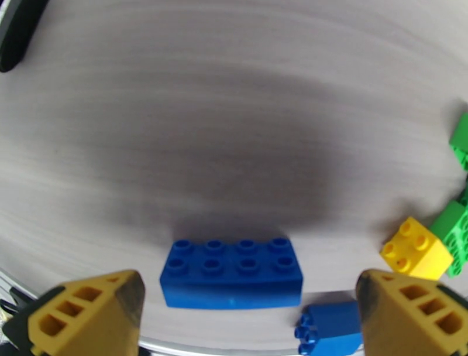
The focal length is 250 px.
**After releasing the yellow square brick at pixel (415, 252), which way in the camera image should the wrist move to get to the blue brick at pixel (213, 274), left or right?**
Left.

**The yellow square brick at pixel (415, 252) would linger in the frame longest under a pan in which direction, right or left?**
Right.

